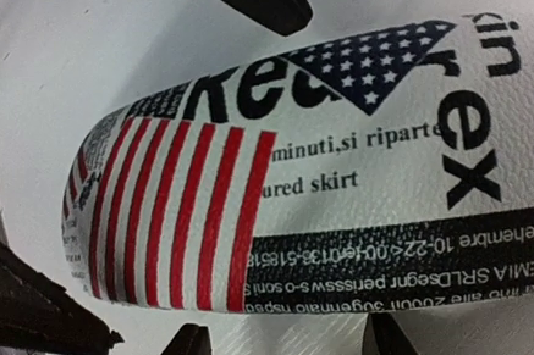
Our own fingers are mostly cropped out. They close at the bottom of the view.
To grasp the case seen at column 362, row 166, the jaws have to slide right.
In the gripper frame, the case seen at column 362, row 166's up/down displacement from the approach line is 0.048 m up.
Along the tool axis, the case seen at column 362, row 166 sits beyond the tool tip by 0.005 m.
